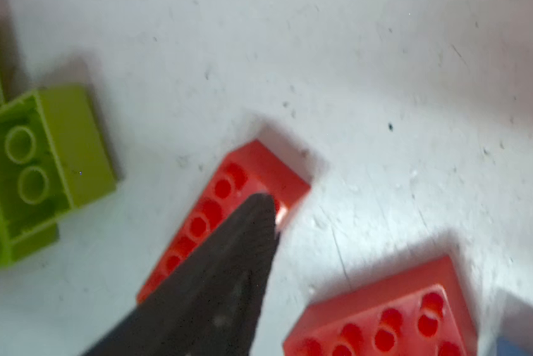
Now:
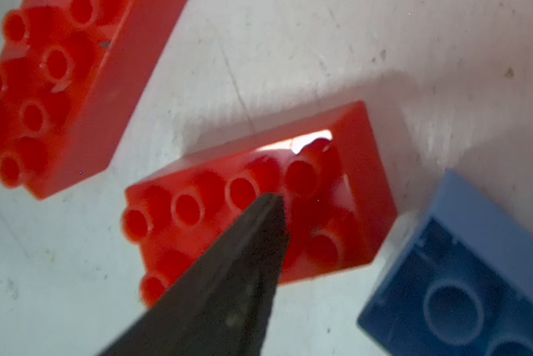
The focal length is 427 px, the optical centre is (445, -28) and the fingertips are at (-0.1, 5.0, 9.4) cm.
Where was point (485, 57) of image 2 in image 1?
[529, 256]
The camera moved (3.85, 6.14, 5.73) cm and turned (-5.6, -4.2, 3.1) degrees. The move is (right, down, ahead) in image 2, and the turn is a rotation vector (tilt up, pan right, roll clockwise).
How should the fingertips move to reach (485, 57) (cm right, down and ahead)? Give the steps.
Same point in image 1: (529, 256)
Lens distortion: small, but non-square pixels can throw off triangulation
Depth by eye ≈ 11.0 cm
Right of the camera = (x - centre x) × depth / focal length = (485 - 445) × 11.0 / 427 = 1.0 cm
Down from the camera = (y - centre y) × depth / focal length = (57 - (-28)) × 11.0 / 427 = 2.2 cm
From the fingertips = (right, down, depth) - fingertips = (1.0, 2.2, 11.0) - (-0.1, 5.0, 9.4) = (1.1, -2.8, 1.6) cm
If I closed now, would that point be between the fingertips? no
